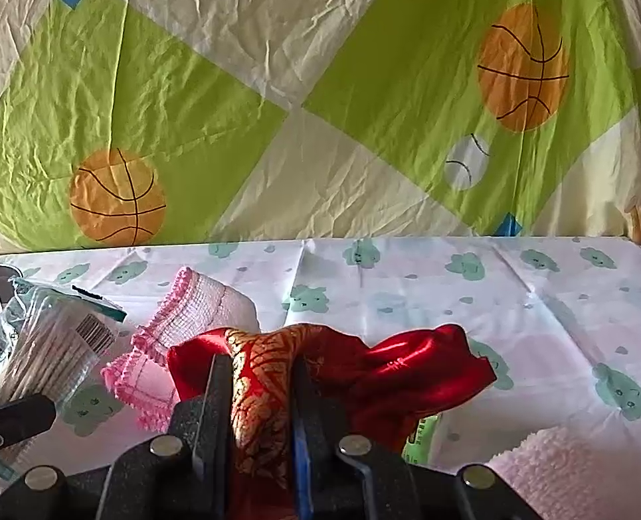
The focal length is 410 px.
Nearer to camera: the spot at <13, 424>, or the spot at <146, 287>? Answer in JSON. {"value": "spot at <13, 424>"}
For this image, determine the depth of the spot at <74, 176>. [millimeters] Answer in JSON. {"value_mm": 471}
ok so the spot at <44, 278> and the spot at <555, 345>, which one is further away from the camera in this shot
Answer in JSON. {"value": "spot at <44, 278>"}
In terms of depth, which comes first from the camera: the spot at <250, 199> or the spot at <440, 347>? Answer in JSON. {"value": "spot at <440, 347>"}
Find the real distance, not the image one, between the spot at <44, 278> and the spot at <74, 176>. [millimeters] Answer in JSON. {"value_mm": 149}
